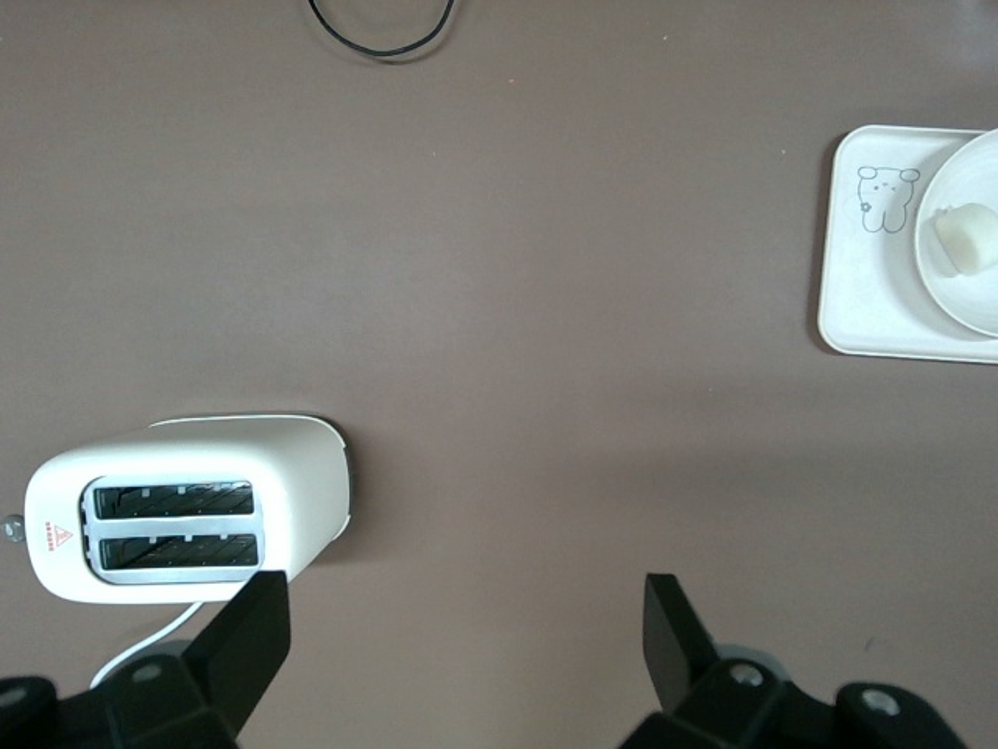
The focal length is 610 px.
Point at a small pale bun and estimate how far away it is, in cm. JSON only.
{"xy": [969, 227], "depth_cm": 58.8}
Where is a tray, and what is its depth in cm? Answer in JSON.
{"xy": [878, 311], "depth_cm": 59.9}
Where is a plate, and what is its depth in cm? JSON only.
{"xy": [969, 178], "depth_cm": 58.7}
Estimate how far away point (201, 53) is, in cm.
60.0
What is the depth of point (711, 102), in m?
0.59
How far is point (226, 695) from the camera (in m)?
0.12
